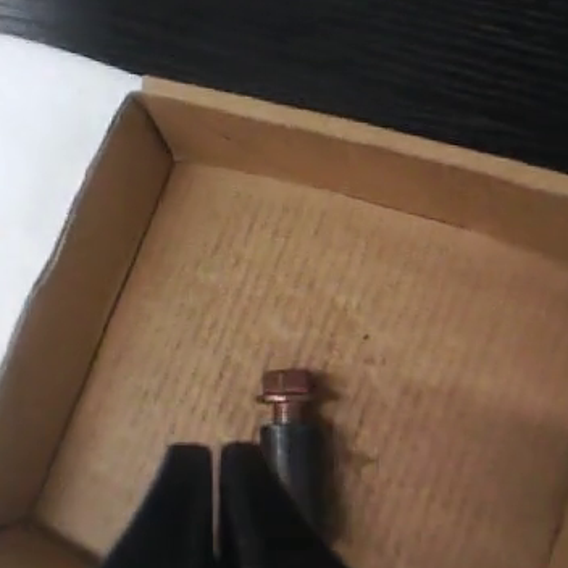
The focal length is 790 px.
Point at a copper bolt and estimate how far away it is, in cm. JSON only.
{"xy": [286, 391], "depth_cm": 23.7}
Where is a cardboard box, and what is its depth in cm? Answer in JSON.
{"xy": [501, 317], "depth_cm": 23.4}
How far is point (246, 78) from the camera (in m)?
0.28
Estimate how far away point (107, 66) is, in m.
0.29
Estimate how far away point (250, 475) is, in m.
0.10
